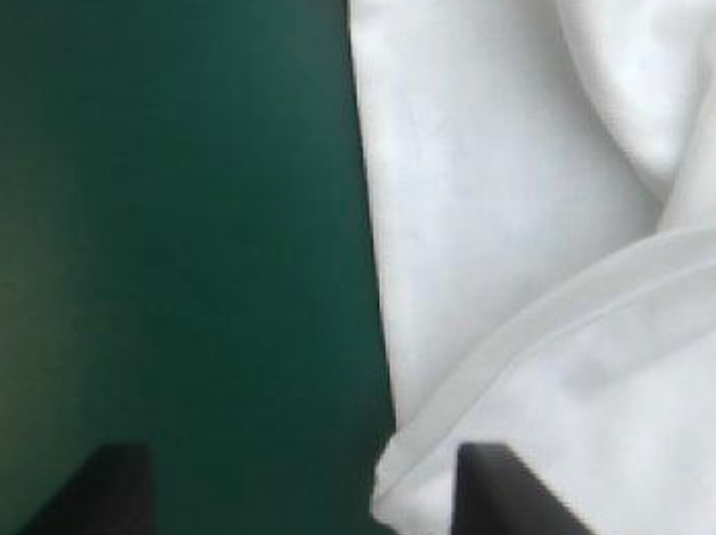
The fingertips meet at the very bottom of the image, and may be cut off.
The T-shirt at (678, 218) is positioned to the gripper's right.
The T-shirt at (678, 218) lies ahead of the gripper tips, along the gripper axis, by 11.2 cm.
